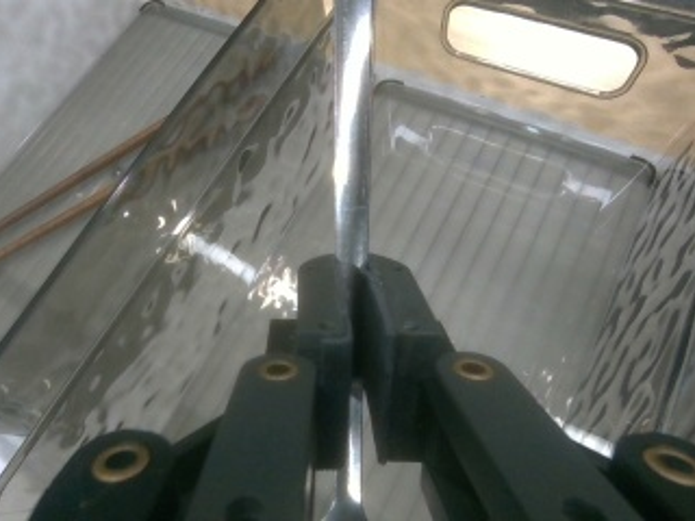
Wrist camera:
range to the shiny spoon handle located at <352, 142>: 4 in
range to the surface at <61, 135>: 11 in
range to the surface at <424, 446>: 3 in
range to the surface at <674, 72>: 8 in
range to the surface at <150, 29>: 12 in
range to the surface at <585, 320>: 8 in
